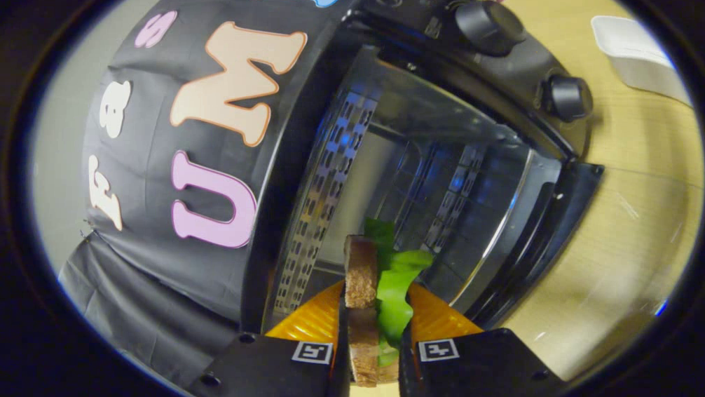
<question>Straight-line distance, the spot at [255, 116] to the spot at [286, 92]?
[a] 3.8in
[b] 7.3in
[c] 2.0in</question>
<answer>[a] 3.8in</answer>
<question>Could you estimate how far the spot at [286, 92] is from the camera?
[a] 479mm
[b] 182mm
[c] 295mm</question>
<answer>[a] 479mm</answer>
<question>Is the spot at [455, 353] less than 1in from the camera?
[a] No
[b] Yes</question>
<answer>[a] No</answer>
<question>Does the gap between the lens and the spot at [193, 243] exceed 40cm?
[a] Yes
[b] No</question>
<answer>[a] Yes</answer>
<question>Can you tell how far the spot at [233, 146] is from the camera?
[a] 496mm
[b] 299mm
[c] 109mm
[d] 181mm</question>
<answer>[a] 496mm</answer>
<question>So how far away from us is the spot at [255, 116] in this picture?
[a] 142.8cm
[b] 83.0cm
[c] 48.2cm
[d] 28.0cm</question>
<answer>[c] 48.2cm</answer>
